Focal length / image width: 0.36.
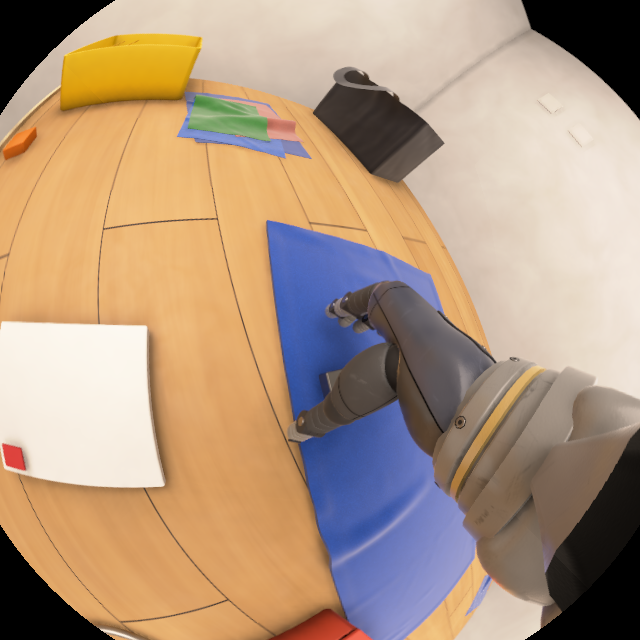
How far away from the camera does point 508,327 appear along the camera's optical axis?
104.8cm

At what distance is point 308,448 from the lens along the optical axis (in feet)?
0.601

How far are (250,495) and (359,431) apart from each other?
0.128 meters

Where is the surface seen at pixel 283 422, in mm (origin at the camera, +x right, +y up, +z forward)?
(-32, -90, 186)

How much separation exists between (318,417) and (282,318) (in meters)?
0.113

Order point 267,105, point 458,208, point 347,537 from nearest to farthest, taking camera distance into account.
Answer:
point 347,537 < point 267,105 < point 458,208

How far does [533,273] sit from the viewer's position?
87.2 cm

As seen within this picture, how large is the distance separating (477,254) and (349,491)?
1443mm

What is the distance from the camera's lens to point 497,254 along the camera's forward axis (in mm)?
1028

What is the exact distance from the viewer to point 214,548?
0.105 meters

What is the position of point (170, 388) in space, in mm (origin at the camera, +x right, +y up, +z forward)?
(-115, -53, 145)

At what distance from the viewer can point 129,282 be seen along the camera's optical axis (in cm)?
14.8

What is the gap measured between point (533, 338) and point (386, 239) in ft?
4.127

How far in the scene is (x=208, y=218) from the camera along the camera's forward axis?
0.704 ft

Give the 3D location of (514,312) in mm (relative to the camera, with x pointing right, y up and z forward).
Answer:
(1144, 44, 1006)

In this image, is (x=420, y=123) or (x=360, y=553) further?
(x=420, y=123)

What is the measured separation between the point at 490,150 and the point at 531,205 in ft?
1.392

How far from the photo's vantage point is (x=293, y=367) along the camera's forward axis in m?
0.206

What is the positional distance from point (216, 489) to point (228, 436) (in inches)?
1.87

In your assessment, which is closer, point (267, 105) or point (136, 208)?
point (136, 208)

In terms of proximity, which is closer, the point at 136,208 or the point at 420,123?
the point at 136,208

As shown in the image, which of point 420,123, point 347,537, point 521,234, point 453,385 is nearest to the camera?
point 453,385

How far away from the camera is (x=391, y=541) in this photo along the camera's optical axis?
0.182 metres
